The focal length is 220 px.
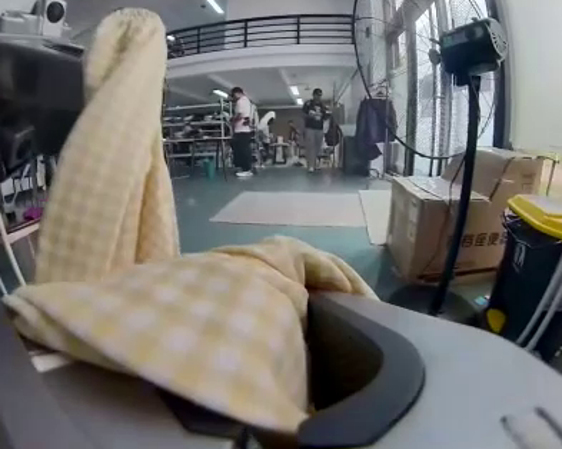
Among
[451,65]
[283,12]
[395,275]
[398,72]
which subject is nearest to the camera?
[451,65]

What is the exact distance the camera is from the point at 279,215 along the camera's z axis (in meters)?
1.961

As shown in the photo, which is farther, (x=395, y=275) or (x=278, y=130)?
(x=278, y=130)

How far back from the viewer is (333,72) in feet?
12.526

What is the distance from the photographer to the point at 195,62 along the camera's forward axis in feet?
12.942

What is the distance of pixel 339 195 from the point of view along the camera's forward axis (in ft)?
8.204

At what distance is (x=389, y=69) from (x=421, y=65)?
116.0cm

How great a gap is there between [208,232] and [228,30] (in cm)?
466.4

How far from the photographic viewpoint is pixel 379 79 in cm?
292.8

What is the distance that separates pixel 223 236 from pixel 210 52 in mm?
4643

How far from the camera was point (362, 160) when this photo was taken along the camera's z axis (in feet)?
11.558

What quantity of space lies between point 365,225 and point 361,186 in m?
1.328

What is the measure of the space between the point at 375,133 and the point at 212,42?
4132mm

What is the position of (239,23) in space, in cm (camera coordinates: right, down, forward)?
(-102.1, -428.5, 343.5)

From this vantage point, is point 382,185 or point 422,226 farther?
point 382,185

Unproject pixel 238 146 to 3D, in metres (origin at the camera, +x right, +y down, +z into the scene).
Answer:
(-0.775, -1.349, 3.599)

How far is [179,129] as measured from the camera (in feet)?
14.520

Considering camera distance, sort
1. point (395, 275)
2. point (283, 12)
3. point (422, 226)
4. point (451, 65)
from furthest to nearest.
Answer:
point (283, 12), point (395, 275), point (422, 226), point (451, 65)

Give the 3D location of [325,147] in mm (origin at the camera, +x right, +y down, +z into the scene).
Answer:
(828, -1424, 3797)

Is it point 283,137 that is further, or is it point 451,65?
point 283,137

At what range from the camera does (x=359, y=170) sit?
11.946 feet

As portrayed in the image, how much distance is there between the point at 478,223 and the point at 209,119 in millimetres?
4981

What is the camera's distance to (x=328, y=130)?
3598 mm
